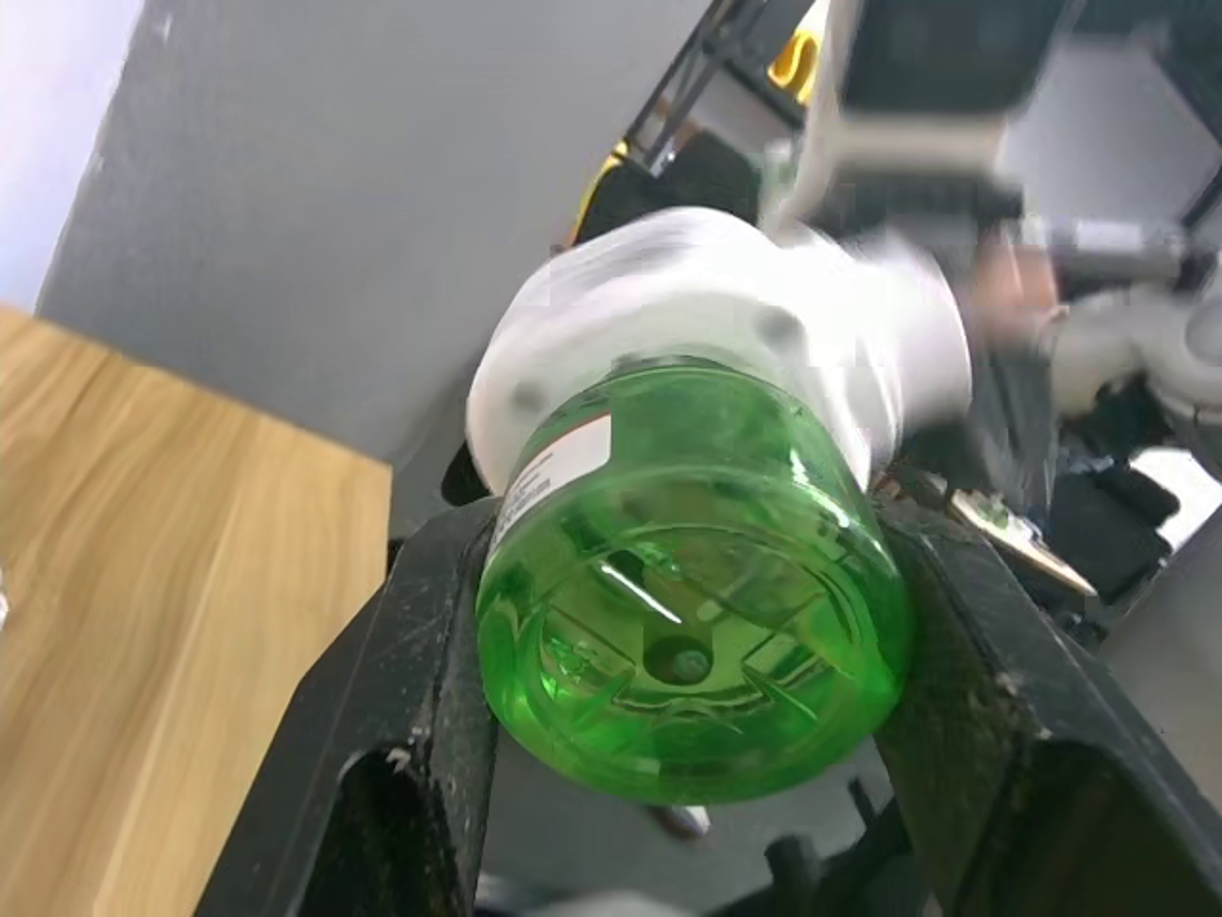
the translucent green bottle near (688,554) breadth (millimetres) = 40
